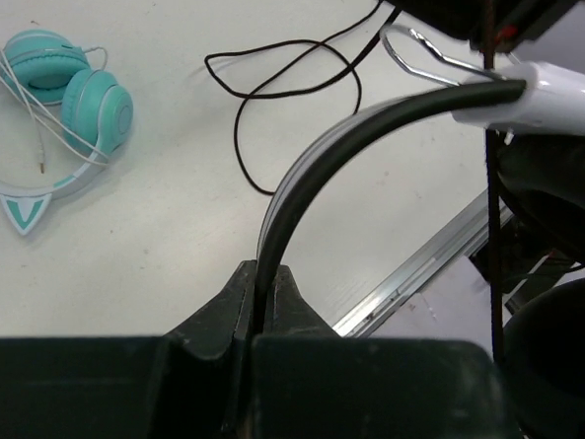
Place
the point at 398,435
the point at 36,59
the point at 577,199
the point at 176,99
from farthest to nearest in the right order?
the point at 176,99 > the point at 36,59 > the point at 577,199 > the point at 398,435

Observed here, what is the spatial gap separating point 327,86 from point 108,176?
32.1 cm

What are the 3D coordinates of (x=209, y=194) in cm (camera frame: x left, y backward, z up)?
(10.2, -47.5, 3.0)

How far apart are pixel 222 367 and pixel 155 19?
579 millimetres

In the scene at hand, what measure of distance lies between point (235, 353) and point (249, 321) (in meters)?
0.023

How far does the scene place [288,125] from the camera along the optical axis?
52.8 cm

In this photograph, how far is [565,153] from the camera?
0.429ft

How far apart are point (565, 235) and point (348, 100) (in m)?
0.450

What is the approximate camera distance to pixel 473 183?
572 mm

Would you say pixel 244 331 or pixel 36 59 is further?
pixel 36 59

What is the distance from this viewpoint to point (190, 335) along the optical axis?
0.258 ft

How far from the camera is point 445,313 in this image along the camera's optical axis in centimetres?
50.2

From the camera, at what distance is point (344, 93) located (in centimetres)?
56.4

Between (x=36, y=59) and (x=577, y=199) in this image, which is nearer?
(x=577, y=199)

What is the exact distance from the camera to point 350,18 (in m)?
0.606

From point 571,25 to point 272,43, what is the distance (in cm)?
47.4

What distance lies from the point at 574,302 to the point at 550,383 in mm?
36

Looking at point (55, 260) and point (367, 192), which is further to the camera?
point (367, 192)

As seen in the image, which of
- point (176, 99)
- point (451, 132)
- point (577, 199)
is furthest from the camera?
point (451, 132)

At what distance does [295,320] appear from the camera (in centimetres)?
8.9

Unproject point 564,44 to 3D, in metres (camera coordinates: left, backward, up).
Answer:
(-0.444, -0.645, 0.285)

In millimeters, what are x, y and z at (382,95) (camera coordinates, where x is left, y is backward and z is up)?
(-132, -579, 183)

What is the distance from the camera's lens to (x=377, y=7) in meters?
0.623
